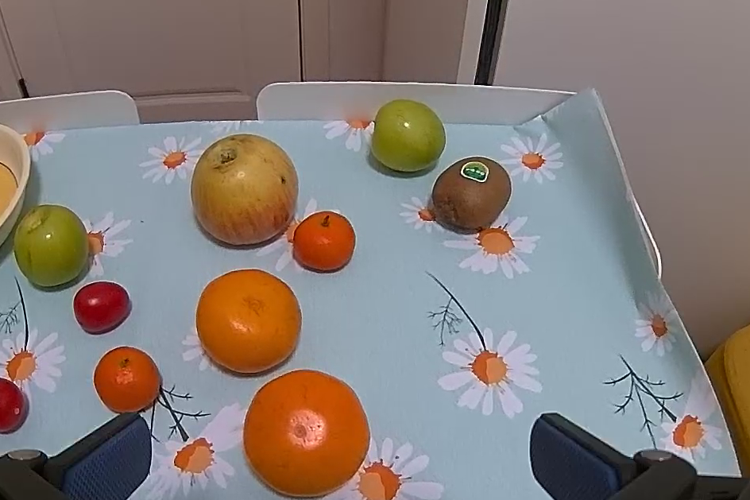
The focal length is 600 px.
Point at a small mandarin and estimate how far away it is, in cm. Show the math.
Location: (322, 241)
Endpoints: (289, 242), (355, 242)
Apparent size = 355 − 289 = 66 px
Physical size ≈ 4.3 cm
Depth = focal length × physical size / apparent size = 600 × 4.3 / 66 = 39.1 cm
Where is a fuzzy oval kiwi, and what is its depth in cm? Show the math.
Location: (472, 193)
Endpoints: (441, 173), (499, 215)
Apparent size = √((499 − 441)² + (215 − 173)²) = 72 px
Physical size ≈ 4.9 cm
Depth = focal length × physical size / apparent size = 600 × 4.9 / 72 = 40.8 cm
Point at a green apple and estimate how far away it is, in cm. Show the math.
Location: (406, 136)
Endpoints: (371, 130), (445, 145)
Apparent size = √((445 − 371)² + (145 − 130)²) = 76 px
Physical size ≈ 5.5 cm
Depth = focal length × physical size / apparent size = 600 × 5.5 / 76 = 43.4 cm
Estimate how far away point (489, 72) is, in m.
0.540
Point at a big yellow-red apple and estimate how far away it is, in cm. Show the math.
Location: (243, 191)
Endpoints: (244, 133), (244, 247)
Apparent size = 247 − 133 = 114 px
Physical size ≈ 7.4 cm
Depth = focal length × physical size / apparent size = 600 × 7.4 / 114 = 38.9 cm
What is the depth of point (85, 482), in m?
0.099
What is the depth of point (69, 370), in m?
0.337
